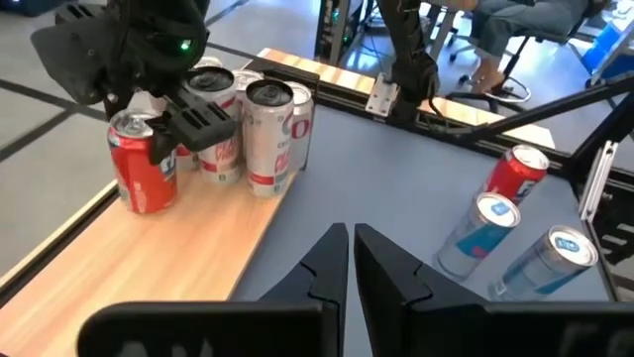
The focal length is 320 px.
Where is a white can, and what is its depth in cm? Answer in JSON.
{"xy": [269, 105], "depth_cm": 36.3}
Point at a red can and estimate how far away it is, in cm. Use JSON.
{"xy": [149, 188], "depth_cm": 38.6}
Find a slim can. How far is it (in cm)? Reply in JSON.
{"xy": [491, 218], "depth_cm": 37.3}
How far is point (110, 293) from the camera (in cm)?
33.9
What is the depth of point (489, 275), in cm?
47.7
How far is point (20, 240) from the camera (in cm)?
124.0
